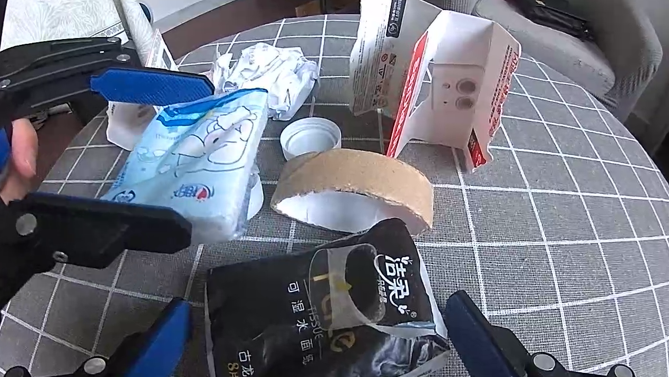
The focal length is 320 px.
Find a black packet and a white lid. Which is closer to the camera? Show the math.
Black packet: at (319, 323), depth ≈ 9.3 cm
White lid: at (310, 137), depth ≈ 17.2 cm
Compare the depths: 9.3 < 17.2
Answer: black packet
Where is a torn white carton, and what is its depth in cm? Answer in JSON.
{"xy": [435, 86], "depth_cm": 14.5}
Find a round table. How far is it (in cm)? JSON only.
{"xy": [556, 228], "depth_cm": 13.1}
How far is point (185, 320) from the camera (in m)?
0.100
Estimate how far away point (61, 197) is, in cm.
6.8
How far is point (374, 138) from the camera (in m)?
0.174
